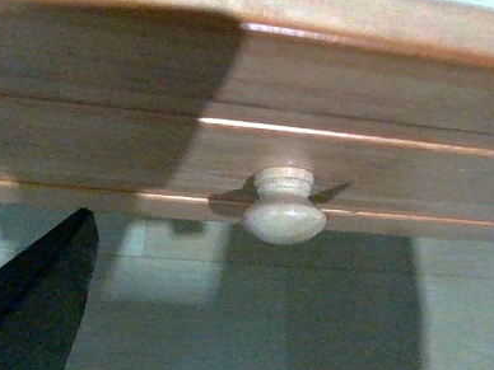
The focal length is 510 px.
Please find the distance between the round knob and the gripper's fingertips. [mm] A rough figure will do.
23 mm
